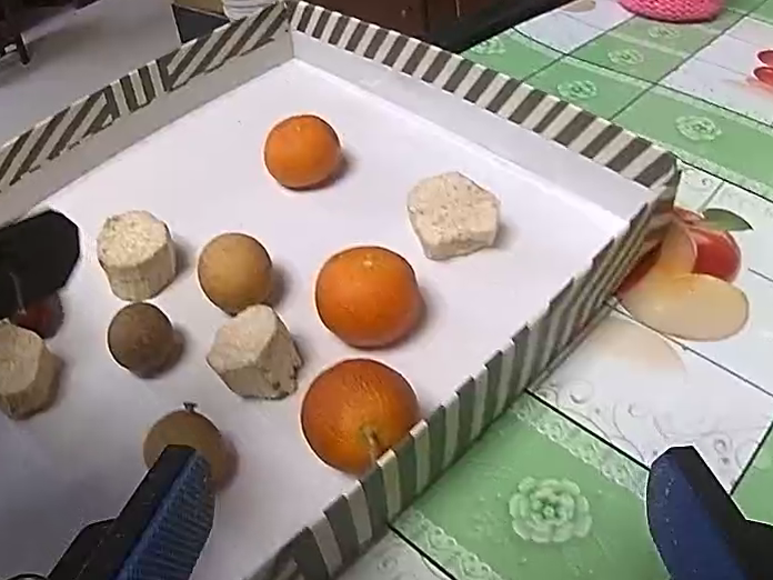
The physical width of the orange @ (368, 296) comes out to 3 cm.
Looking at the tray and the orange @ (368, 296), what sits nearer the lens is the orange.
